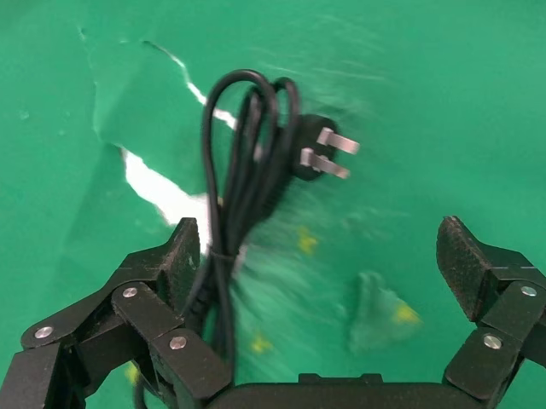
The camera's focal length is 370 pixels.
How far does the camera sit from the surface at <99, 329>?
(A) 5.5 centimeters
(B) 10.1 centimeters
B

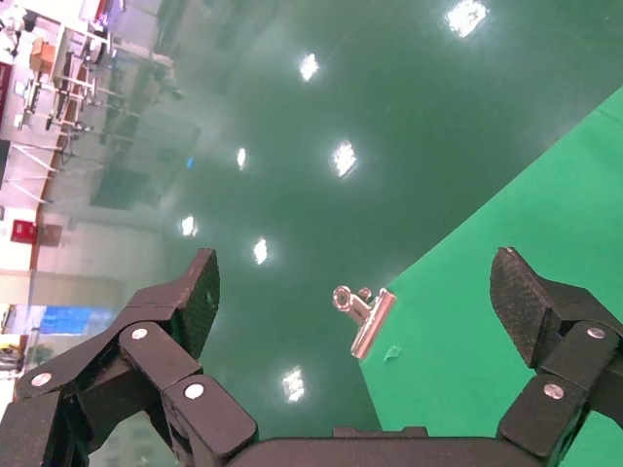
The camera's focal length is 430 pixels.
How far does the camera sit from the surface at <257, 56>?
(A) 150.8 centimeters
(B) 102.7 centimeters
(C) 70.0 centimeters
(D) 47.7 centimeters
C

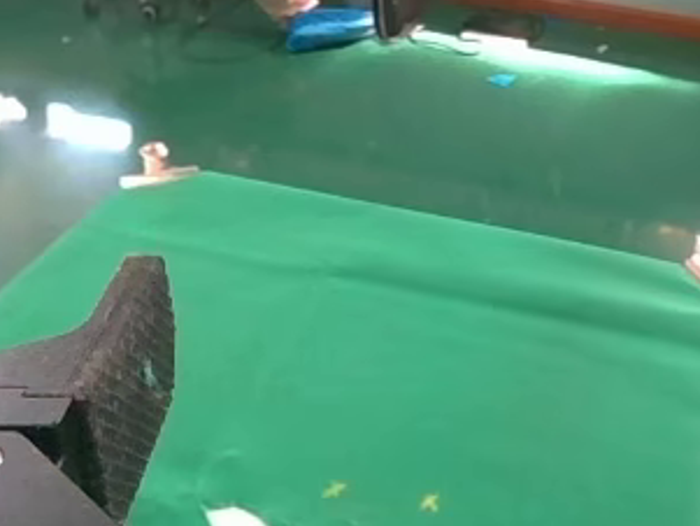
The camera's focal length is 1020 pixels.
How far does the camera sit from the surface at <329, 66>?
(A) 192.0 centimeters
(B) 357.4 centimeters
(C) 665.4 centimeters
B

